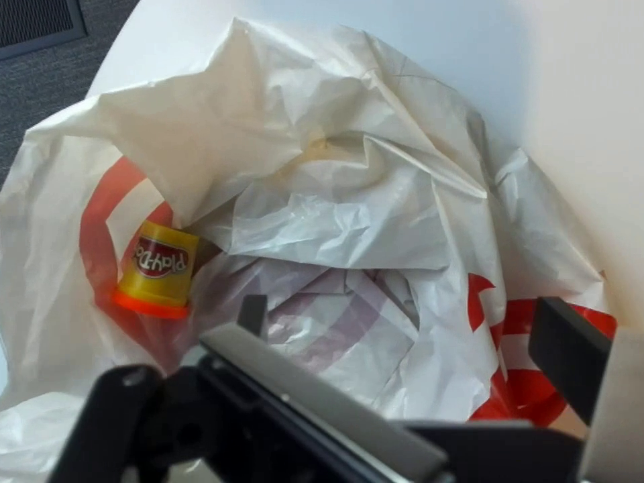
- What width must the gripper clear to close on the yellow play-doh tub seen at (157,269)? A rough figure will do. Write numbers in words.
- four centimetres
- For this image, determine the depth of the crumpled white bag seen at (306,88). A rough figure will do. Write numbers in words.
- twenty-seven centimetres
- What is the distance between the yellow play-doh tub seen at (157,269) and the crumpled white bag seen at (306,88), measured point to point? A rough figure will do. Write numbers in words.
- fifteen centimetres
- What's the z-distance of the yellow play-doh tub seen at (157,269) from the camera? A rough figure will do. Write numbers in words.
- thirty-one centimetres
